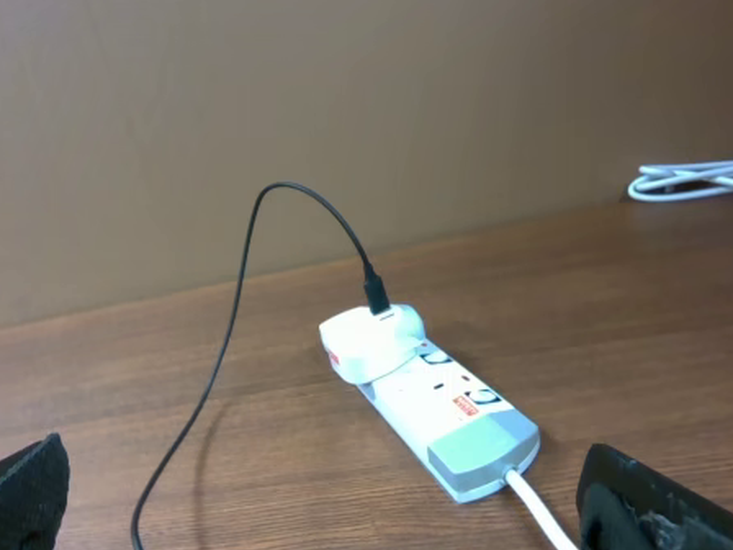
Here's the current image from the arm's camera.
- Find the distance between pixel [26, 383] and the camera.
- 20 inches
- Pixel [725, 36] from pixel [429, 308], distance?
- 16 inches
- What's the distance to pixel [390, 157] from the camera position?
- 23 inches
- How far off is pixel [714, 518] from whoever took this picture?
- 3 inches
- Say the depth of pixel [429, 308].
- 20 inches
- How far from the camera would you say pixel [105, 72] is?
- 21 inches
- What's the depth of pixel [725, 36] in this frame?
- 22 inches
